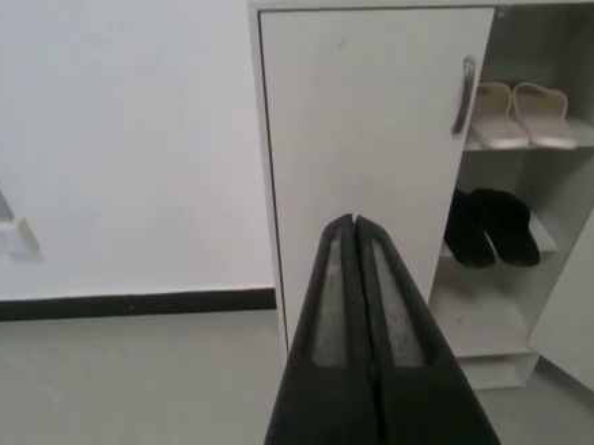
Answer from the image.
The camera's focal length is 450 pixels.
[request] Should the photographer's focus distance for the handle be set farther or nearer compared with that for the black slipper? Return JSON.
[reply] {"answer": "nearer"}
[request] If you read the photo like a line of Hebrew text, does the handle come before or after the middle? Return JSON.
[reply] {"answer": "before"}
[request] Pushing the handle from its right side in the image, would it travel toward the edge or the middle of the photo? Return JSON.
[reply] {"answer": "the middle"}
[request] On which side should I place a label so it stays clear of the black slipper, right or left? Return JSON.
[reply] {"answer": "left"}
